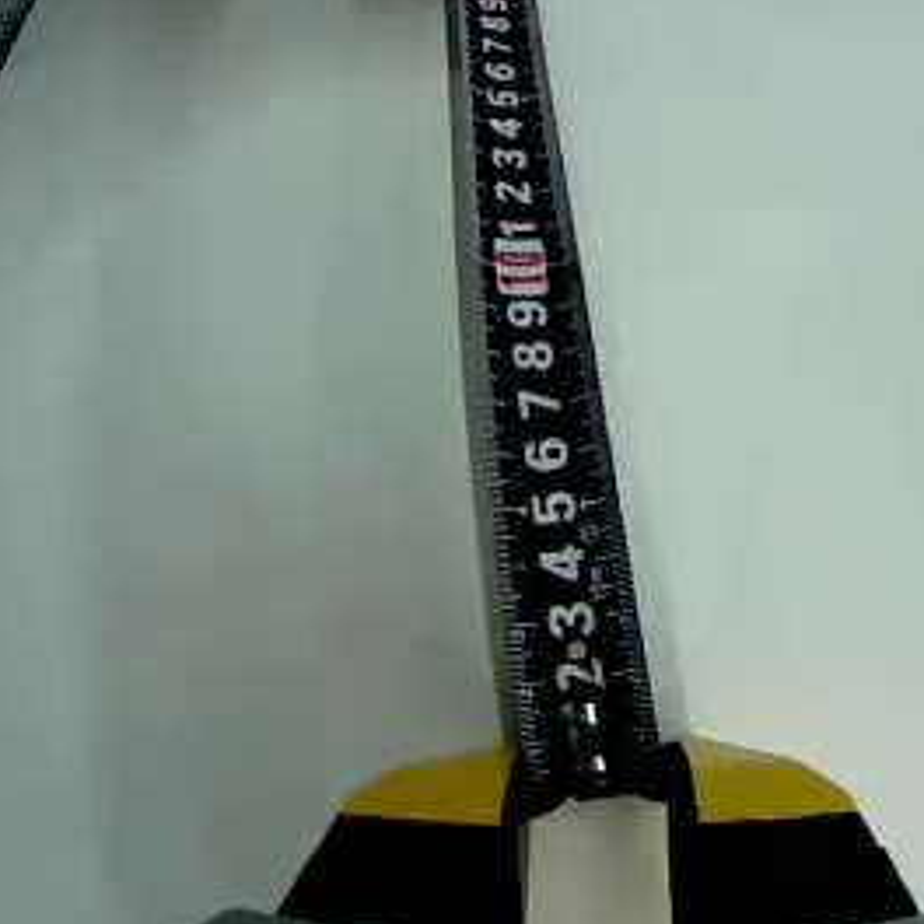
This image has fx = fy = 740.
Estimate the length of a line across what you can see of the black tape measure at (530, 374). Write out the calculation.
Physical size ≈ 2.1 cm
Endpoints: (477, 383), (594, 365)
Size in the image = √((594 - 477)² + (383 - 365)²) = 118 px
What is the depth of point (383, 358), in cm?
15.6
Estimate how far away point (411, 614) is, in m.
0.14
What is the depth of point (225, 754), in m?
0.13
